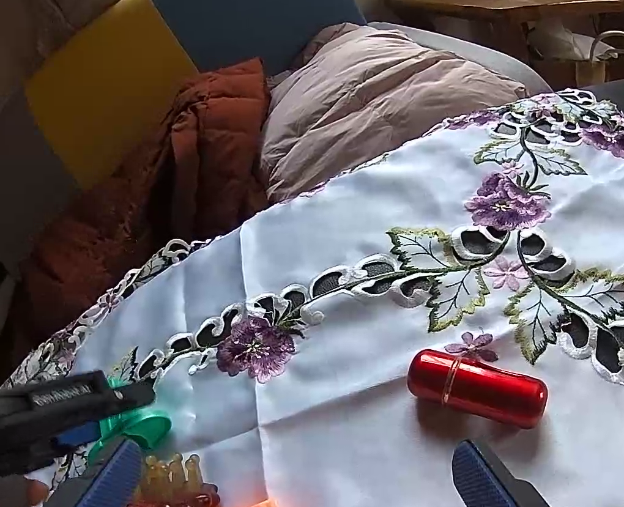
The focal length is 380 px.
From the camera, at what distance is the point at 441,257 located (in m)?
0.237

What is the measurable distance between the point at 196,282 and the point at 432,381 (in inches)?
8.94

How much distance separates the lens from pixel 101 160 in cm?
73.5

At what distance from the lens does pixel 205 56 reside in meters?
0.689

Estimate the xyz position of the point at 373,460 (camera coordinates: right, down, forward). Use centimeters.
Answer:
(3.2, 10.2, 16.6)

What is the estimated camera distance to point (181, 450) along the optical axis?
8.21 inches

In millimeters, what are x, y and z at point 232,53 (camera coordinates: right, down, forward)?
(-156, -427, 697)

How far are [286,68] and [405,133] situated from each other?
0.443m

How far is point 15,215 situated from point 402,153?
928 millimetres

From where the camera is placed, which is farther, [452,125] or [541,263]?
[452,125]

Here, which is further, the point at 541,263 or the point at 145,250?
the point at 145,250

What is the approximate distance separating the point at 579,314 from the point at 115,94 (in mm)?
854

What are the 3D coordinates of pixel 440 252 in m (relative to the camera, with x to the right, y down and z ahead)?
(0.085, -0.003, 0.240)

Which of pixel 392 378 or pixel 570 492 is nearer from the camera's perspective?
pixel 570 492

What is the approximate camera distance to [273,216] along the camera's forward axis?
0.342m

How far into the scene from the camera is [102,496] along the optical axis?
7.0 centimetres

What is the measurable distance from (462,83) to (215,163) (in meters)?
0.340

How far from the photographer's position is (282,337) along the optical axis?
242mm

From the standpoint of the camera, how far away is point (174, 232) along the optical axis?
1.717ft

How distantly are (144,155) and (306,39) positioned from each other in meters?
0.407

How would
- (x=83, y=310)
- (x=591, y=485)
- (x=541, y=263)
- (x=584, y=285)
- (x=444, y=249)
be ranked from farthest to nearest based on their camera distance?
(x=83, y=310)
(x=444, y=249)
(x=541, y=263)
(x=584, y=285)
(x=591, y=485)

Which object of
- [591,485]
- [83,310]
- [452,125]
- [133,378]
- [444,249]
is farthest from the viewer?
[83,310]

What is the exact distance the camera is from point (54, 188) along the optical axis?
0.737 metres
